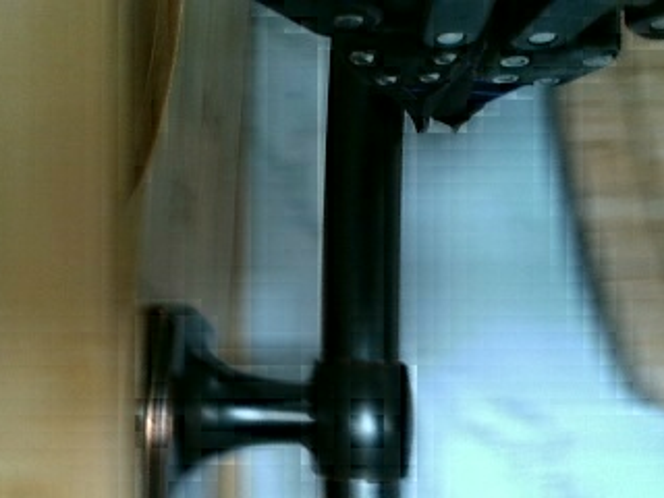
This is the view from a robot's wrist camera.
**Question:** What distance is the surface at column 532, row 428 from the camera at? Give it in centimetres. Tell me briefly.
**Answer:** 32.9 centimeters, roughly.

**Question:** please estimate depth for the surface at column 459, row 279
Give it in centimetres. Answer in a sentence.
**Answer:** The depth is 34.0 centimeters.

**Question:** If you stretched a string from the surface at column 532, row 428 straight to the surface at column 523, row 214, how long would it be? Give it in centimetres. Answer in a sentence.
**Answer:** That's roughly 10.9 centimeters.

**Question:** Checking: how far is the surface at column 606, row 440 from my camera right now? Give it in centimetres. Tell me briefly.
**Answer:** About 32.7 centimeters.

**Question:** What is the distance between the camera and the surface at column 523, row 214? Give it in centimetres. Tell me briefly.
**Answer:** 34.2 centimeters, roughly.

**Question:** Is the surface at column 552, row 104 nearer than 50 centimeters to the camera or not? Return a boolean.
**Answer:** true

**Question:** Distance between the surface at column 613, row 171 and the surface at column 662, row 150 please
Give it in centimetres. Tell me briefly.
**Answer:** Close to 2.5 centimeters.

**Question:** What distance is the surface at column 613, row 171 from the camera at? Give it in centimetres. Answer in a sentence.
**Answer:** The surface at column 613, row 171 sits about 32.0 centimeters away.

